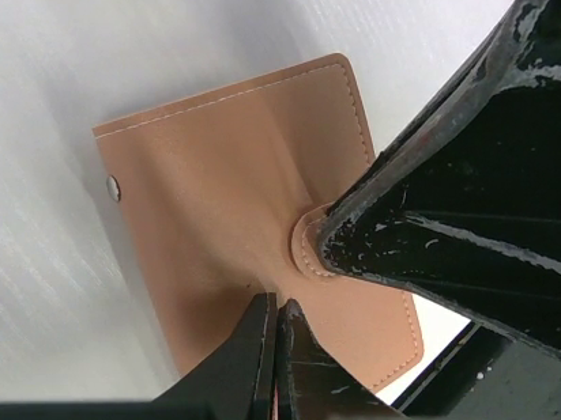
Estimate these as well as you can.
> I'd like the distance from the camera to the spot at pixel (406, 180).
11.3cm, roughly.
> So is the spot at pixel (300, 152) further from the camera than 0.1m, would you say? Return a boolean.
true
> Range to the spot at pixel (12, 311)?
Approximately 13.0cm.
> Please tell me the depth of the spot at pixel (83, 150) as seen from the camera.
The spot at pixel (83, 150) sits about 13.7cm away.
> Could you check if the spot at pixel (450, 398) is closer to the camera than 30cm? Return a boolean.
true
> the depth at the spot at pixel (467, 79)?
9.2cm.
